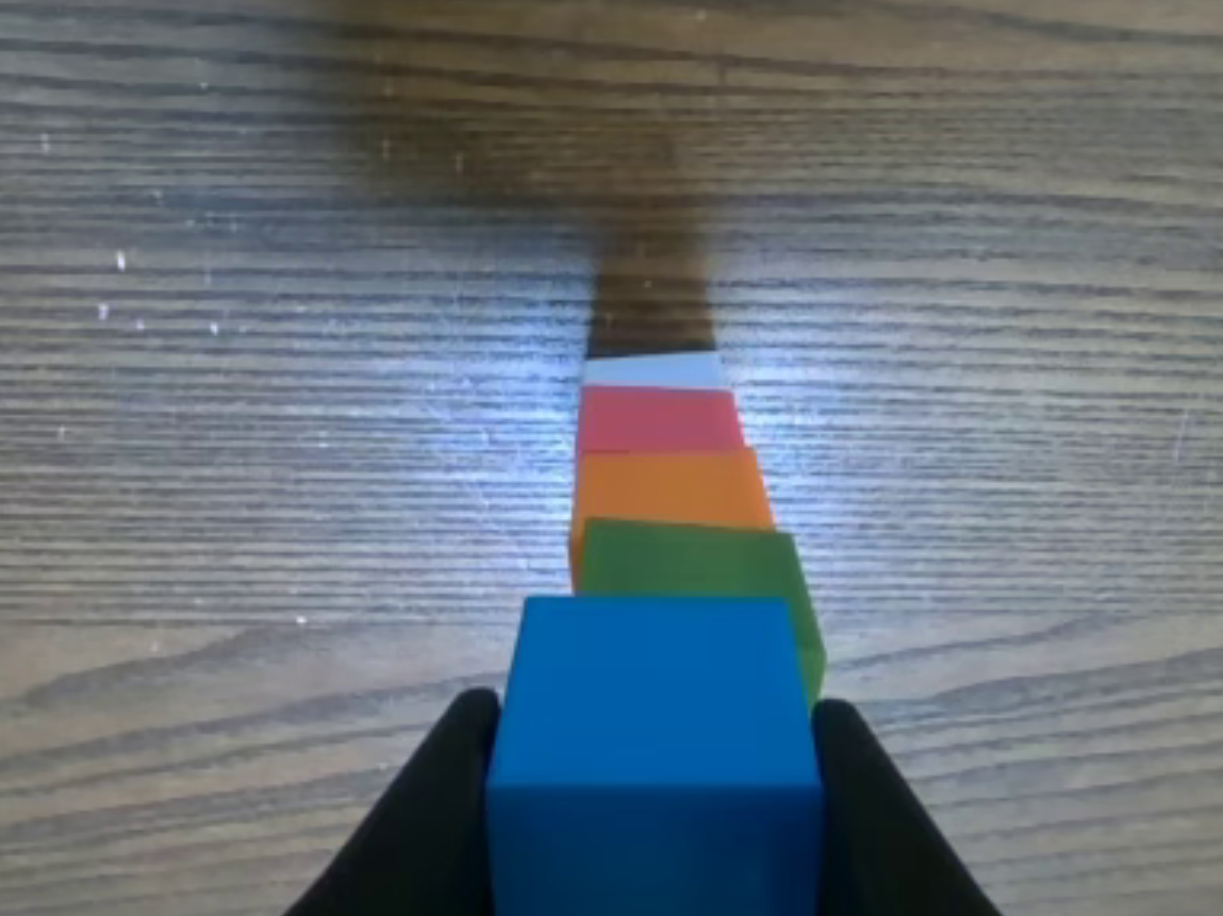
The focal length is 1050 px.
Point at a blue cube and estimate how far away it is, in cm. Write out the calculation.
Pixel: (649, 786)
Edge pixels: (486, 797), (822, 797)
Span in the image = 822 - 486 = 336 px
Actual span: about 2.5 cm
Distance = focal length * actual span / span in the image = 1050 * 2.5 / 336 = 7.8 cm
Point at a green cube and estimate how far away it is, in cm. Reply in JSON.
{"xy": [713, 563], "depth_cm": 12.2}
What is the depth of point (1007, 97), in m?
0.186
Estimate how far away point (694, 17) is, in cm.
18.0
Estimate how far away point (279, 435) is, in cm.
20.7
